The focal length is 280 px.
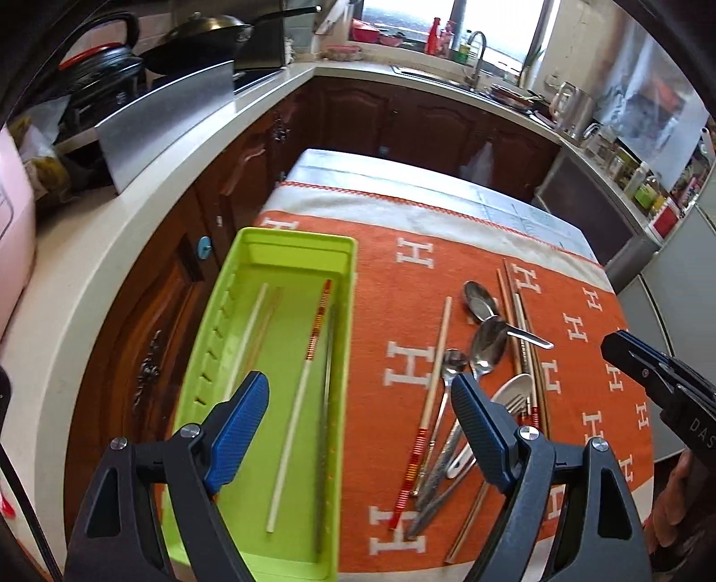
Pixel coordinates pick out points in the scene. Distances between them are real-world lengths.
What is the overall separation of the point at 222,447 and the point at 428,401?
194 mm

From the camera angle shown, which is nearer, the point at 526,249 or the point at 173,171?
the point at 173,171

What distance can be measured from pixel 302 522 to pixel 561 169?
138.7 cm

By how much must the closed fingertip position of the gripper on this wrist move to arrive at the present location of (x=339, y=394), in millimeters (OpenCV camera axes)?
(-11, 28, 53)

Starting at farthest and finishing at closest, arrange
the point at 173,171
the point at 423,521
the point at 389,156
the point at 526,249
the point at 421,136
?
the point at 389,156 > the point at 421,136 > the point at 526,249 > the point at 173,171 > the point at 423,521

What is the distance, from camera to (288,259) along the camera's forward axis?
282 mm

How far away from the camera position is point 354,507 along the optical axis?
6.71 inches

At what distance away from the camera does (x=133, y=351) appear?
23.3cm

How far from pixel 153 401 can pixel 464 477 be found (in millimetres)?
366

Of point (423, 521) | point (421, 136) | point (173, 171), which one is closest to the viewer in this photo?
point (423, 521)

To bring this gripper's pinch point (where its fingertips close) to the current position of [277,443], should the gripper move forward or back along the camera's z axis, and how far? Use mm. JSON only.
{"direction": "forward", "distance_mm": 60}

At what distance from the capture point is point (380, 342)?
25.7 centimetres

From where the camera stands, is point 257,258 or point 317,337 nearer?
point 317,337

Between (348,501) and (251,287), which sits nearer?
(348,501)

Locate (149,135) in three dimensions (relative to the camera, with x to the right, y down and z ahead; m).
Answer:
(-0.249, -0.202, 0.212)

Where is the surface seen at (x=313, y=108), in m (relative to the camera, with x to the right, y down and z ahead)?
(-0.170, -0.768, 0.875)

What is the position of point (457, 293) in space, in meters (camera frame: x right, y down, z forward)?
(0.118, -0.012, 0.306)

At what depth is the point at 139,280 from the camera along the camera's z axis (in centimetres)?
23.3

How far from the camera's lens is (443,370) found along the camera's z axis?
0.803 ft

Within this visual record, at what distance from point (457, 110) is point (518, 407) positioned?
1.086 meters

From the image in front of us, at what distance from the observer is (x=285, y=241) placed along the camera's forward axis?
26.6cm

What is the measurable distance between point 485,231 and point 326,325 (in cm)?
29.7

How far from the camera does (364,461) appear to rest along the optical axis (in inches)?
7.64

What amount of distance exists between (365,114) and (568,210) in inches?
35.70

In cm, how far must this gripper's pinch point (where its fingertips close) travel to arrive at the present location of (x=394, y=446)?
11.5

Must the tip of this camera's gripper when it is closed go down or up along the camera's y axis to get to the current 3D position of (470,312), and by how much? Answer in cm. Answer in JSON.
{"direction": "up", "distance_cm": 2.5}

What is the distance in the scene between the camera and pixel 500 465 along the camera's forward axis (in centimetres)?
6.3
